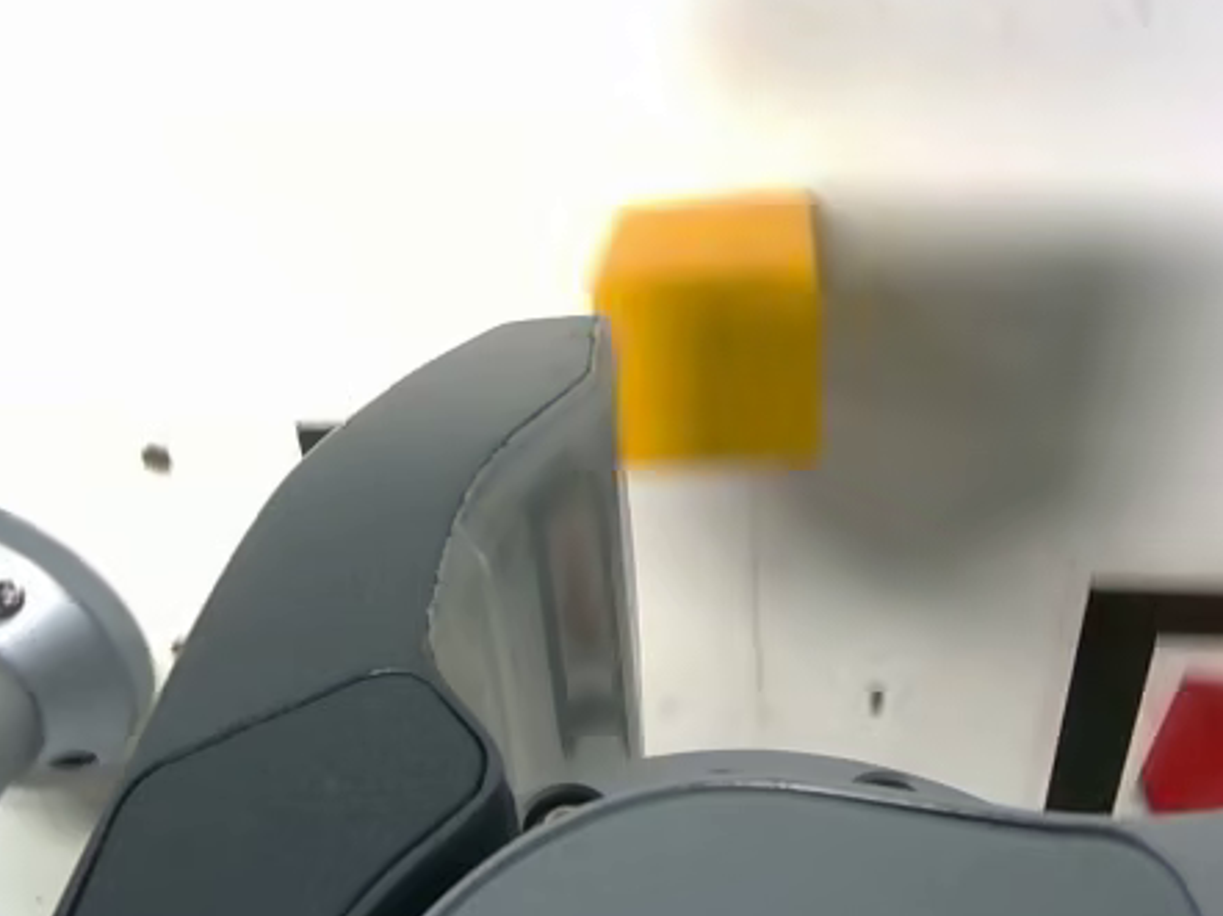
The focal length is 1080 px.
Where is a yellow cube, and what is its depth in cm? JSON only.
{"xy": [706, 286], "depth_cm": 18.8}
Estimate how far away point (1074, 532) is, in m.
0.251
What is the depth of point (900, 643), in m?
0.274
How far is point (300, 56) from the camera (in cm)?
21.9
